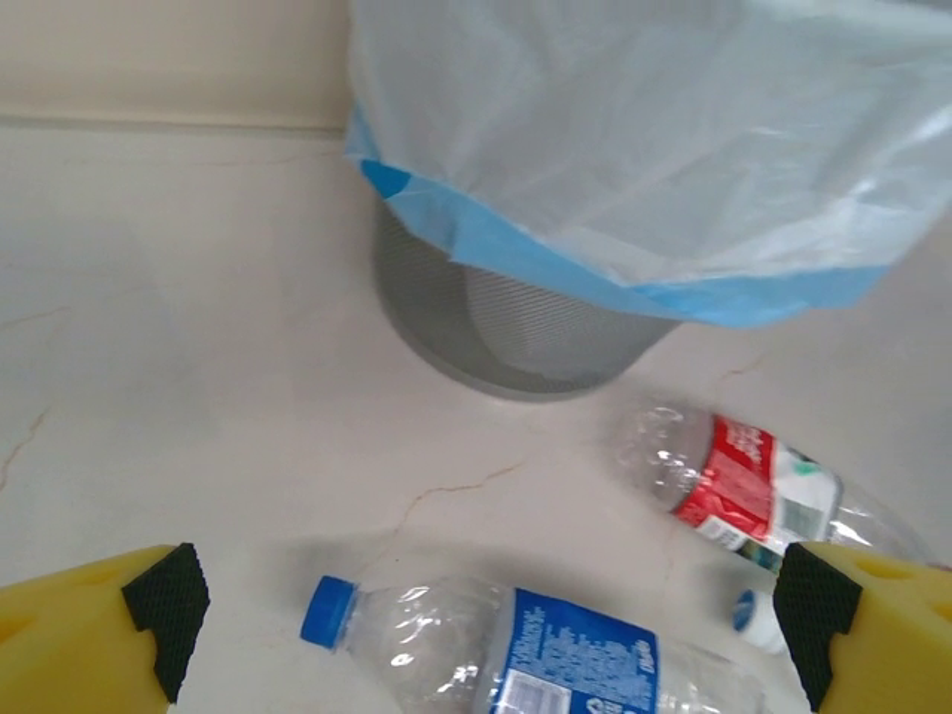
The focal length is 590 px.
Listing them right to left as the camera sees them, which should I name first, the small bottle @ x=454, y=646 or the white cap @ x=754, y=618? the white cap
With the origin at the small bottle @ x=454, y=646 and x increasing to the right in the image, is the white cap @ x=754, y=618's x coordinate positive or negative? positive
